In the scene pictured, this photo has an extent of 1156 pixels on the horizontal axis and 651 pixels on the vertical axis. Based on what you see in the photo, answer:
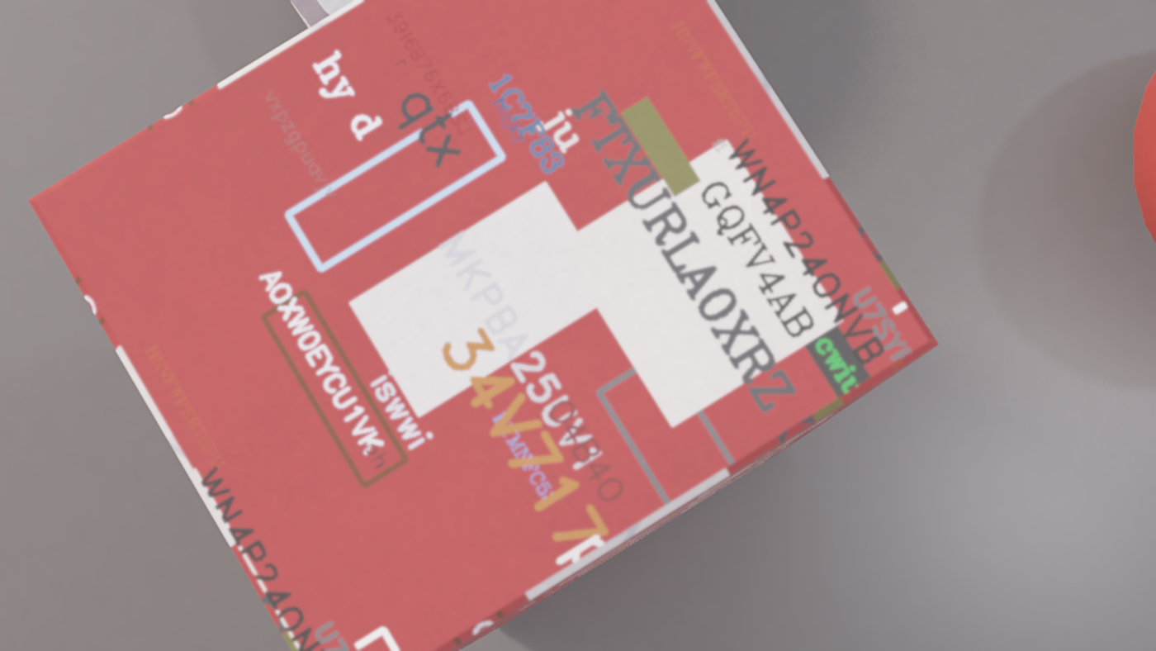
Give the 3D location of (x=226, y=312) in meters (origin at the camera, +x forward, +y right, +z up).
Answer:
(0.180, -0.036, 0.001)

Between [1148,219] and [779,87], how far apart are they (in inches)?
3.19

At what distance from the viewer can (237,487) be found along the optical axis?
17.8cm

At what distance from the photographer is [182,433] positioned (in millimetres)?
179

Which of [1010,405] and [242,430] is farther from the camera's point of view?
[1010,405]

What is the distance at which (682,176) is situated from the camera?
180 mm

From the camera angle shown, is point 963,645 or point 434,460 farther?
point 963,645

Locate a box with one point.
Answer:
(476, 300)

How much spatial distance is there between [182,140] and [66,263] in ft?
0.057

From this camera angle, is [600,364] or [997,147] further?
[997,147]

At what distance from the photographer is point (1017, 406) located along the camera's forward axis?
363 millimetres

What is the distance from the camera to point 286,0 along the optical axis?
1.245 feet

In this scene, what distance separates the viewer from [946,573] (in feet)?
1.178

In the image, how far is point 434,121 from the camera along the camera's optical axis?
18.2 cm

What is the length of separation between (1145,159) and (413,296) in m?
0.198

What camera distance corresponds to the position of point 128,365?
180 mm

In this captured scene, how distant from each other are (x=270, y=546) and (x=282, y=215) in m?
0.034

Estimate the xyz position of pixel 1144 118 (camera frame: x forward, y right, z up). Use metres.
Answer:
(0.334, 0.107, 0.039)
